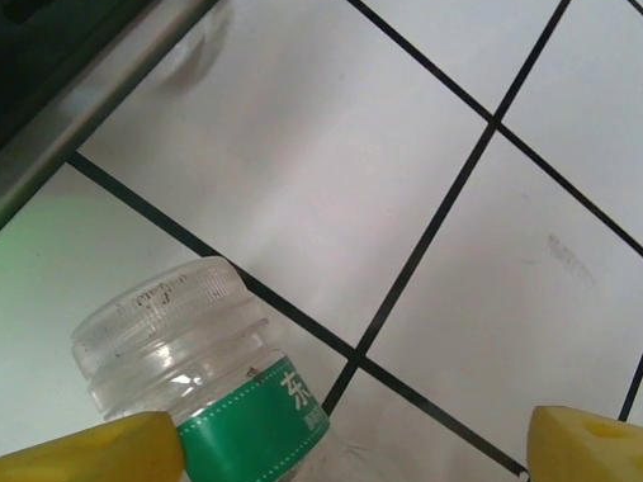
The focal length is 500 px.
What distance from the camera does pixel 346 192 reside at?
159 millimetres

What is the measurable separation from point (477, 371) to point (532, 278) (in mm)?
40

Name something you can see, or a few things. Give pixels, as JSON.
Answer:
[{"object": "clear bottle", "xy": [187, 373]}]

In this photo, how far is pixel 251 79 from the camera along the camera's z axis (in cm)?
15.5

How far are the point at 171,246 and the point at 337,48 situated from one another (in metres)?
0.09

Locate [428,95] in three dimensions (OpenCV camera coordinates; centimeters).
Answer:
(3.7, -5.1, 17.5)

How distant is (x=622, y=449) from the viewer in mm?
69

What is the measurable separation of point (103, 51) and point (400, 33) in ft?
0.32

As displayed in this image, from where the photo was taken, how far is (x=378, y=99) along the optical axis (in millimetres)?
168

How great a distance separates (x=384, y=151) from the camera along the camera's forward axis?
0.17 meters

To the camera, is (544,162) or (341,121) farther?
(544,162)

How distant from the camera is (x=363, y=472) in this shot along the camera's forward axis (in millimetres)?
144

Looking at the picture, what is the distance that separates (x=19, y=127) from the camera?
131mm

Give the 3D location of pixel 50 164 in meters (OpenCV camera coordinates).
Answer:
(-0.071, -0.020, 0.134)

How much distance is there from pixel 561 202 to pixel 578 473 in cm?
13.4

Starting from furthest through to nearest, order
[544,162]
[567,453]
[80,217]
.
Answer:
[544,162] > [80,217] > [567,453]

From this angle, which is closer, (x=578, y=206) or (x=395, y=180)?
(x=395, y=180)

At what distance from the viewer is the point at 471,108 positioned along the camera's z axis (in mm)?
179
